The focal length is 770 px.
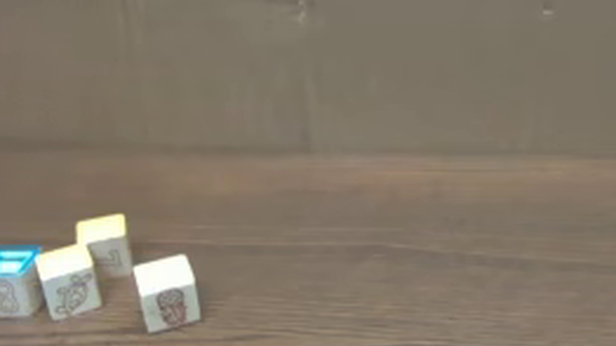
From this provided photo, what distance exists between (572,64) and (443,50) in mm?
100

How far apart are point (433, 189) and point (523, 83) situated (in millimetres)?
113

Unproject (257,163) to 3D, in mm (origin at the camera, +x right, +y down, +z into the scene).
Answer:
(-41, -8, 649)

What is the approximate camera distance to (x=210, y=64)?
2.140ft

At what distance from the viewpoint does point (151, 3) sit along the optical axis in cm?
64.4

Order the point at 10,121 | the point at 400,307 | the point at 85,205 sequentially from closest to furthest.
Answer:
1. the point at 400,307
2. the point at 85,205
3. the point at 10,121

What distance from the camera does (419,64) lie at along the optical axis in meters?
0.606

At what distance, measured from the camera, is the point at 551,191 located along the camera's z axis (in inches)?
21.67

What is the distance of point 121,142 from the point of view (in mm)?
706

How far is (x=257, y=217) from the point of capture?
55.9cm

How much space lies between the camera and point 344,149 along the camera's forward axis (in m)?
0.654

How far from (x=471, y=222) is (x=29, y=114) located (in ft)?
1.399

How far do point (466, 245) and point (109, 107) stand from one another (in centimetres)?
35.9

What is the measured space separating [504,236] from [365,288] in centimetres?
10.7

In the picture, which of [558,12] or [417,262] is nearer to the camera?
[417,262]

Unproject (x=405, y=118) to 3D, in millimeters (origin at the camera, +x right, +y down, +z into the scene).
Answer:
(82, -45, 628)

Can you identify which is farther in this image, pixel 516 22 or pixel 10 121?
pixel 10 121

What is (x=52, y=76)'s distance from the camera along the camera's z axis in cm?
69.6

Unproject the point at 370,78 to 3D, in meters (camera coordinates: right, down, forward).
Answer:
(0.052, -0.077, 0.621)

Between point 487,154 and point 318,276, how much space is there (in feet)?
0.711

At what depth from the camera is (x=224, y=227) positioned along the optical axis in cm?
55.2

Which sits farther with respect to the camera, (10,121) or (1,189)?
(10,121)

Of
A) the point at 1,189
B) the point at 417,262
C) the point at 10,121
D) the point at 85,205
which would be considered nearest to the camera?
the point at 417,262
